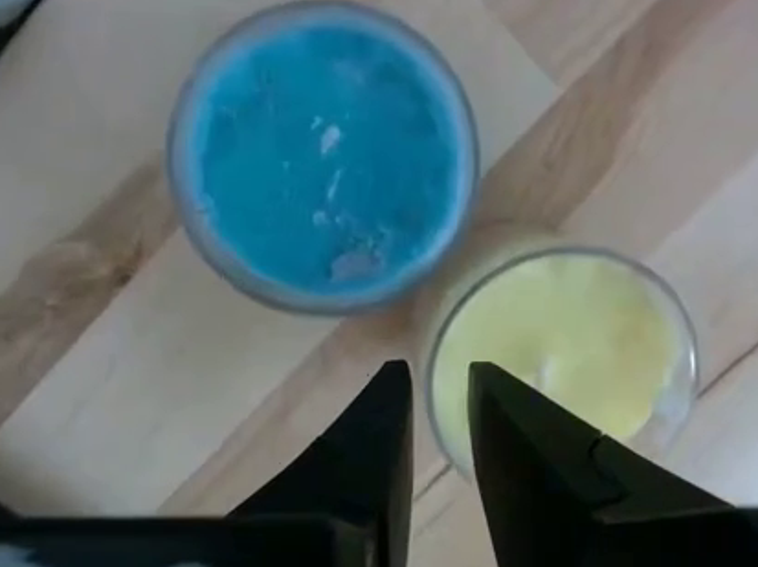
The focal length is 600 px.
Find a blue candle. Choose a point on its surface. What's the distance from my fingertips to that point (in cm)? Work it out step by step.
Where the fingertips would meet: pixel (454, 397), depth ~ 10.9 cm
Blue candle: pixel (322, 138), depth ~ 10.6 cm
Forward = object depth - fingertip depth = 10.6 - 10.9 = -0.3 cm
Right of the fingertips ~ -2.4 cm
Down from the fingertips ~ -4.6 cm
Total distance = sqrt(forward**2 + right**2 + down**2) = sqrt((-0.3)**2 + (-2.4)**2 + (-4.6)**2) = 5.2 cm
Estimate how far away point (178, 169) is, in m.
0.10
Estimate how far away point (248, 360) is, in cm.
15.2
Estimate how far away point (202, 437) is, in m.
0.16
